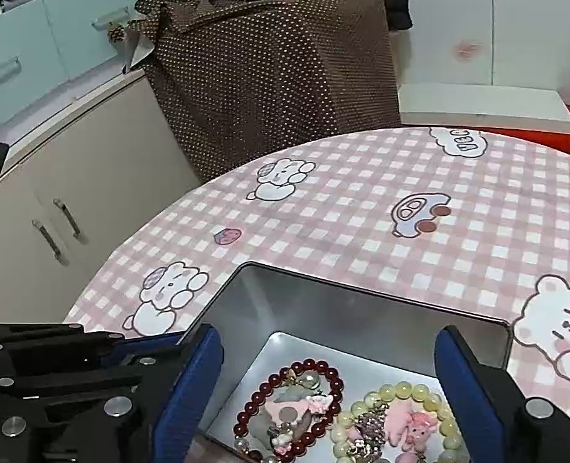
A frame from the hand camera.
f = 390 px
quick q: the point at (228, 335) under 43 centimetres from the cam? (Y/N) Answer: Y
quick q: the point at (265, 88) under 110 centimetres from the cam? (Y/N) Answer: Y
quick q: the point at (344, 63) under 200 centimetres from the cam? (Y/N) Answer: Y
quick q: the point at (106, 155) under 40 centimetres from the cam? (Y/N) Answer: N
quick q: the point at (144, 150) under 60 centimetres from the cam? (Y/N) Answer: N
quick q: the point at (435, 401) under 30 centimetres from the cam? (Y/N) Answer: Y
